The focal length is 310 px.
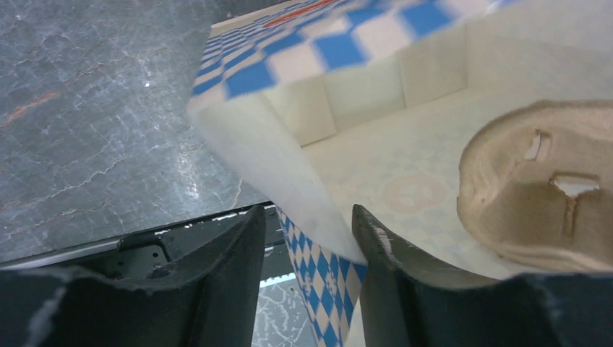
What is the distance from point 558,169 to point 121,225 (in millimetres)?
407

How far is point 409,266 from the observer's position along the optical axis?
78 mm

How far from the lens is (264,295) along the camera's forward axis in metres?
0.451

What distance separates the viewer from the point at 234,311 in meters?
0.089

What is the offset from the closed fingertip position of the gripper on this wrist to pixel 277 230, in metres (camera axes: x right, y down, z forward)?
(-0.043, 0.055, 0.265)

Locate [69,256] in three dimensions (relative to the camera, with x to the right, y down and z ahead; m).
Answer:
(-0.280, 0.095, 0.359)

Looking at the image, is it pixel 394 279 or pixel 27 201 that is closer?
pixel 394 279

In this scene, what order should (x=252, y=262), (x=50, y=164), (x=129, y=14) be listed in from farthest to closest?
(x=50, y=164)
(x=129, y=14)
(x=252, y=262)

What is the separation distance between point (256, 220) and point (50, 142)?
0.305 meters

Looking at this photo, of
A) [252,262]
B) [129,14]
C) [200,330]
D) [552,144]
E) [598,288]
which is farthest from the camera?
[129,14]

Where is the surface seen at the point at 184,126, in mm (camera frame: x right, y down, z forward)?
(-136, -52, 334)

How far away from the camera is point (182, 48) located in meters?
0.305

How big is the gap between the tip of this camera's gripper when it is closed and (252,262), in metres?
0.042

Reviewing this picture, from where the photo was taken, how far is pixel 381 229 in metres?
0.111

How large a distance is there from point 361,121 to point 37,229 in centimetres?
38.5

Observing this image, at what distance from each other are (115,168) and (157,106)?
8.3 cm

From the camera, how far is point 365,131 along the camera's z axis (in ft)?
1.214

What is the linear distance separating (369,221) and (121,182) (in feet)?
1.053

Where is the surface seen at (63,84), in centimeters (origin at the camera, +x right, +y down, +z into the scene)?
(-23.4, -8.5, 29.2)

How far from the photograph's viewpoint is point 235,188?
0.377 m

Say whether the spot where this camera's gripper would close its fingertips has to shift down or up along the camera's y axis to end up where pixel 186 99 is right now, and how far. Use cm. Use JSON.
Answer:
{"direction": "up", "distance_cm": 9.7}

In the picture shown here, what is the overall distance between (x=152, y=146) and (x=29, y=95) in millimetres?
112

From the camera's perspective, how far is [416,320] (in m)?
0.060

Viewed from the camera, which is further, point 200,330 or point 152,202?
point 152,202

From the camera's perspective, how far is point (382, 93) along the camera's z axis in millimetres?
376

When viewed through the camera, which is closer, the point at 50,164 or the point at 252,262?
the point at 252,262

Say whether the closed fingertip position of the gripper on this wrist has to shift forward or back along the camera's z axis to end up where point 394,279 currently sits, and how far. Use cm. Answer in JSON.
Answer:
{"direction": "back", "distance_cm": 7.5}
